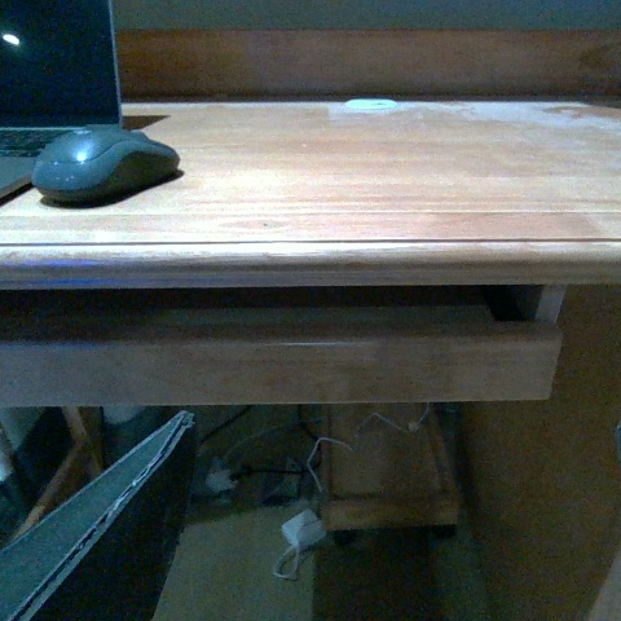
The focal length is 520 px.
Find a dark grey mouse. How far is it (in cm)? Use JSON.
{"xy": [104, 162], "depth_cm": 31.2}
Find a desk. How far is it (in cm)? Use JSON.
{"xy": [374, 365], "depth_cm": 30.9}
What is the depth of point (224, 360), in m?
0.305
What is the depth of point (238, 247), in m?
0.264
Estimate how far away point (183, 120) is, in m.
0.575
